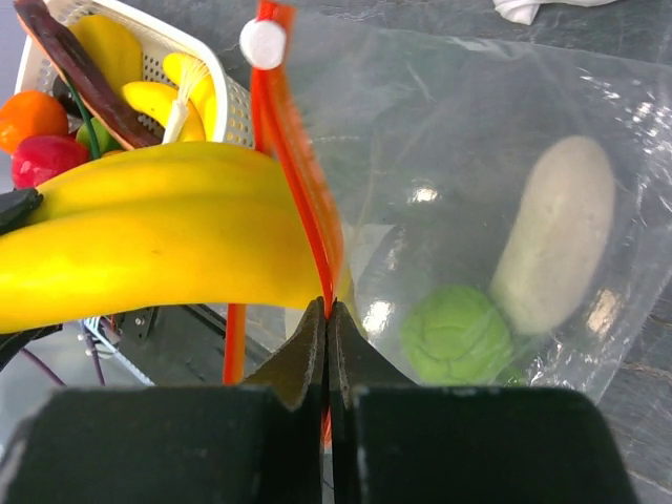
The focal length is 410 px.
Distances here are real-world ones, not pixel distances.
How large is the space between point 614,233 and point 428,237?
125mm

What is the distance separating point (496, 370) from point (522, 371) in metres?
0.019

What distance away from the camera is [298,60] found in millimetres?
392

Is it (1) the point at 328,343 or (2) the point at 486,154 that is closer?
(1) the point at 328,343

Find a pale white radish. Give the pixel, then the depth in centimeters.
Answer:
(551, 236), 28.1 centimeters

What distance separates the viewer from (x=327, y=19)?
14.99 inches

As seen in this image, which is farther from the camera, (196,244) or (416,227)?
(416,227)

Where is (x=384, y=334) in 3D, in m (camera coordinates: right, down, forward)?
(0.043, 0.068, 0.345)

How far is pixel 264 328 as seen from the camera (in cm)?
43.2

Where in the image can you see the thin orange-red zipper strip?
(299, 189)

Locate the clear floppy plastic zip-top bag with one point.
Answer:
(473, 137)

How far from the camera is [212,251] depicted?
0.448ft

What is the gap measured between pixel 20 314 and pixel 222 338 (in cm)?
34.1

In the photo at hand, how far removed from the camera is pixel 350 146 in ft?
1.185

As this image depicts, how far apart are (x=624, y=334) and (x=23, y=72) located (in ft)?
2.206

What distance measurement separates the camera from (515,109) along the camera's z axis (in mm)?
296

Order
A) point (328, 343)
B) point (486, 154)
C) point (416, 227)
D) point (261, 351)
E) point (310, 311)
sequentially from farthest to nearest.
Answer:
point (261, 351) → point (416, 227) → point (486, 154) → point (310, 311) → point (328, 343)

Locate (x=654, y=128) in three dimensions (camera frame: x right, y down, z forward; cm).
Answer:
(20.5, -8.0, 26.0)

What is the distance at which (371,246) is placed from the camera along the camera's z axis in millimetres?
349

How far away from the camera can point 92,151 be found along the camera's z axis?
0.446m
